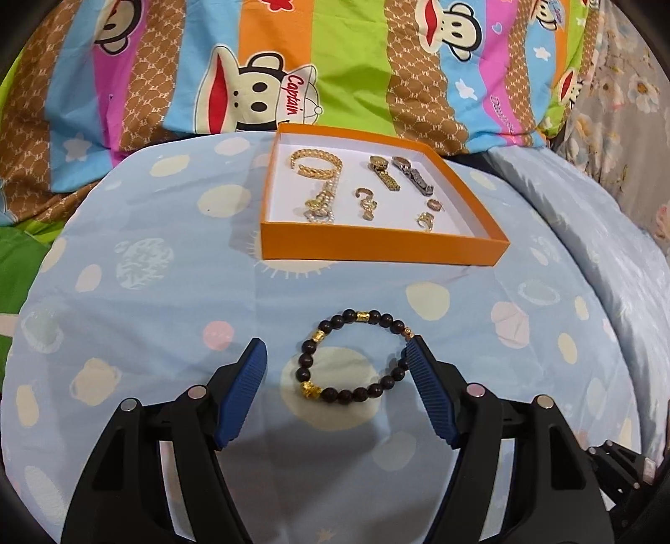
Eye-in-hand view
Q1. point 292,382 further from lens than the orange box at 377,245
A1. no

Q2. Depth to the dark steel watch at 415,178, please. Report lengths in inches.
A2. It's roughly 11.2in from the lens.

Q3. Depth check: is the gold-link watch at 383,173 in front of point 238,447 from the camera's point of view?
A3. no

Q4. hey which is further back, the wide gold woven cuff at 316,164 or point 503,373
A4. That would be the wide gold woven cuff at 316,164.

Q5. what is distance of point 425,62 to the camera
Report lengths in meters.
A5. The depth is 0.381m.

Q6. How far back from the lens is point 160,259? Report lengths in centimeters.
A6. 15.9cm from the camera.

